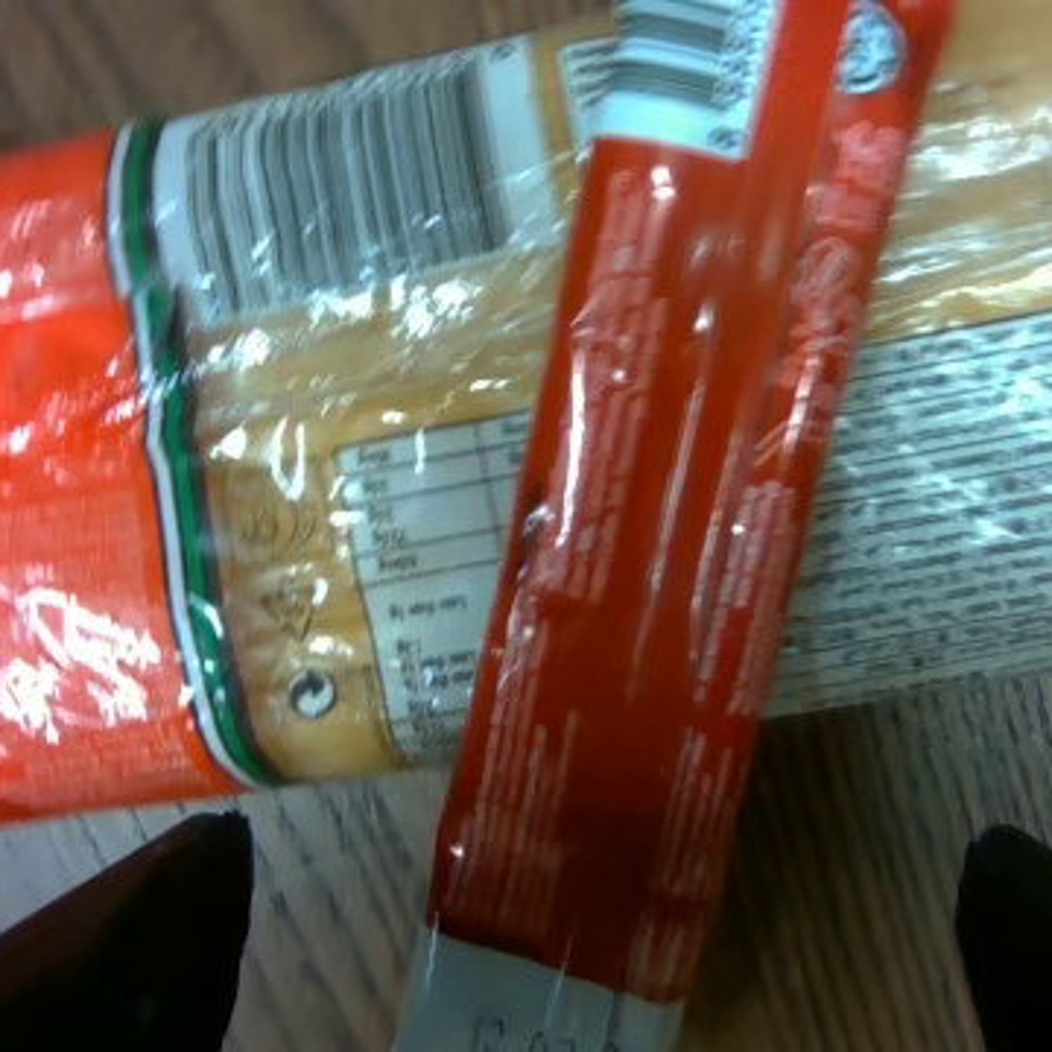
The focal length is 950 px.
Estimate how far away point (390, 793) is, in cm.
13.5
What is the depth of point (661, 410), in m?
0.088
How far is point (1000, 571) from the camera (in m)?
0.097
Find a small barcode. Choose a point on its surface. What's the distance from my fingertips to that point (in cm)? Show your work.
Where the fingertips would meet: pixel (603, 870), depth ≈ 9.5 cm
Small barcode: pixel (343, 176), depth ≈ 10.3 cm
Forward = object depth - fingertip depth = 10.3 - 9.5 = 0.8 cm
Right of the fingertips ≈ -2.8 cm
Down from the fingertips ≈ -7.3 cm
Straight-line distance = √(forward² + right² + down²) = √(0.8² + (-2.8)² + (-7.3)²) = 7.9 cm
